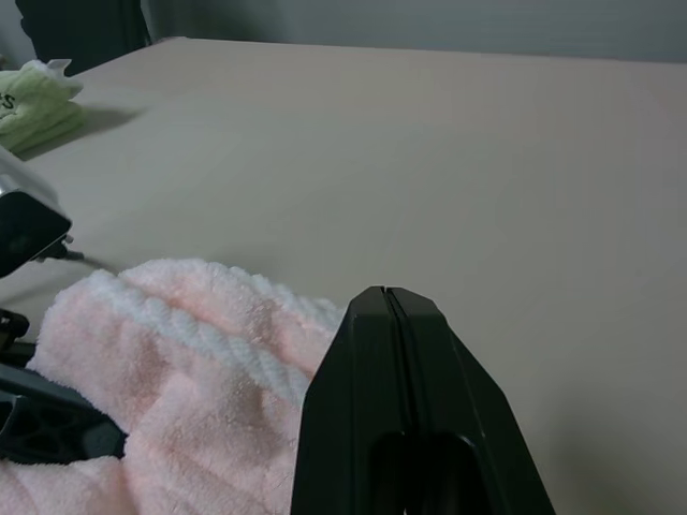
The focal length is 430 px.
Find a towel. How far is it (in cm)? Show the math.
Pixel: (37, 109)
Edges: (39, 61), (42, 141)
Size in the image = √((42 − 39)² + (141 − 61)²) = 80 px
True size ≈ 7.8 cm
Distance from the camera = focal length × true size / size in the image = 430 × 7.8 / 80 = 41.9 cm
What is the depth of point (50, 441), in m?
0.126
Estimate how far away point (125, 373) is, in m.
0.112
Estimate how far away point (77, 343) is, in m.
0.115
